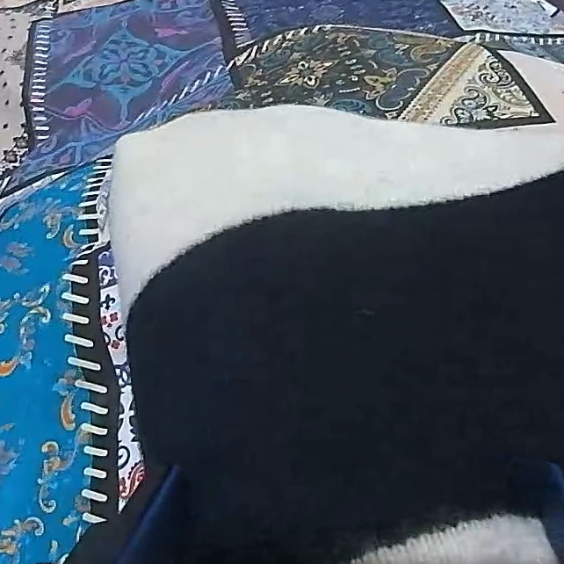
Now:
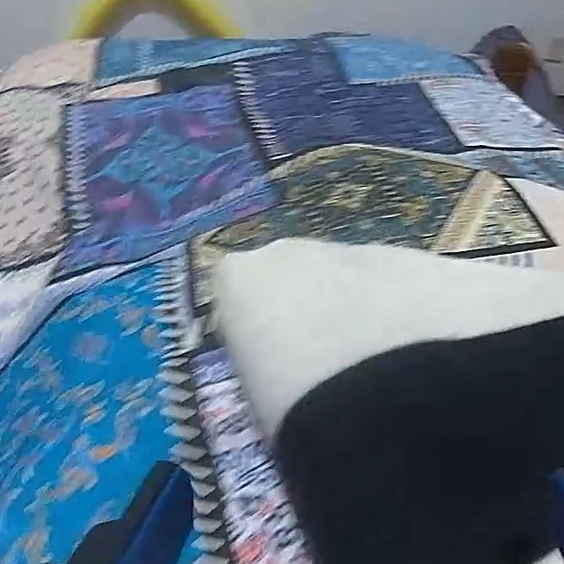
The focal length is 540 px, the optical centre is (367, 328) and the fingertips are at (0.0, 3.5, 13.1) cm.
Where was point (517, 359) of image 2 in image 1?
[439, 225]
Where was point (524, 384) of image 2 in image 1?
[442, 257]
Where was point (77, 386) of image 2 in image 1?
out of view
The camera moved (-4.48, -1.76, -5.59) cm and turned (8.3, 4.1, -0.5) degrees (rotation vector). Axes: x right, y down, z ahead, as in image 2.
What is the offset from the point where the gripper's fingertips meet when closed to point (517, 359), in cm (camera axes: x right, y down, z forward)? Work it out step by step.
Same point in image 1: (439, 225)
Lens distortion: small
Corrected for the turn = (439, 225) rotated by (-8.3, -4.1, 0.5) degrees = (400, 305)
Disparity in x = 400 - 517 = -117 px
Pixels from centre = 400 - 367 = 33 px
Depth = (focal length * move right - pixels from centre * move ahead) / disparity = (540 * (-4.48) - 33 * (-5.59)) / (-117) = (-2419.2 - (-184.47)) / (-117) = -2234.73 / (-117) = 19.1 cm
Right of the camera = (x - centre x) * depth / focal length = (517 - 367) * 19.1 / 540 = 5.3 cm
Down from the camera = (y - centre y) * depth / focal length = (359 - 328) * 19.1 / 540 = 1.1 cm
Offset = (right, down, depth) - fingertips = (5.3, 1.1, 19.1) - (0.0, 3.5, 13.1) = (5.3, -2.4, 6.0) cm
Would closing now pinch that exact spot? no
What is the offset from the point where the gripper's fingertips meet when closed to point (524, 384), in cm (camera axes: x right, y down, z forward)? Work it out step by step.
Same point in image 1: (442, 257)
Lens distortion: small
Corrected for the turn = (442, 257) rotated by (-8.3, -4.1, 0.5) degrees = (403, 336)
Disparity in x = 403 - 524 = -121 px
Pixels from centre = 403 - 367 = 36 px
Depth = (focal length * move right - pixels from centre * move ahead) / disparity = (540 * (-4.48) - 36 * (-5.59)) / (-121) = (-2419.2 - (-201.24)) / (-121) = -2217.96 / (-121) = 18.3 cm
Right of the camera ~ 5.5 cm
Down from the camera ~ 1.9 cm
Offset = (right, down, depth) - fingertips = (5.5, 1.9, 18.3) - (0.0, 3.5, 13.1) = (5.5, -1.6, 5.2) cm
Would closing now pinch that exact spot? no
